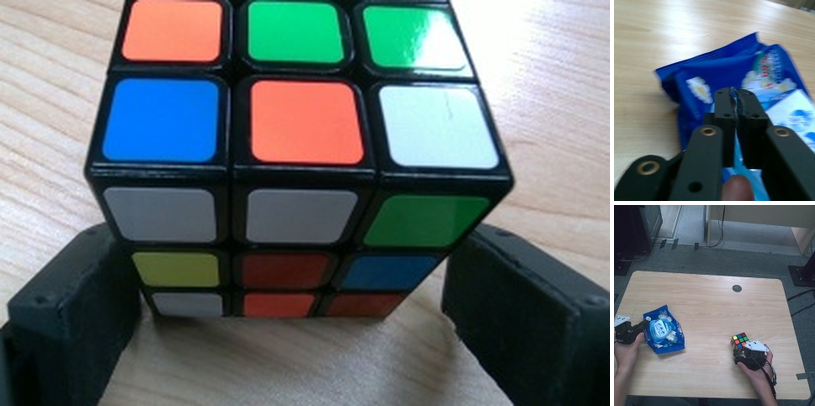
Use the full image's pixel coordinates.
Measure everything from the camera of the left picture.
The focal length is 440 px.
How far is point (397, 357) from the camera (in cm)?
10.1
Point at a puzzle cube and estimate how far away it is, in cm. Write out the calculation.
Position in the image: (294, 136)
Endpoints: (90, 145), (502, 145)
Size in the image = 502 - 90 = 412 px
Physical size ≈ 5.0 cm
Distance from the camera = focal length × physical size / size in the image = 440 × 5.0 / 412 = 5.3 cm
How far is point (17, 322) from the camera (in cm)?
6.0
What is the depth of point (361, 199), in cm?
5.3
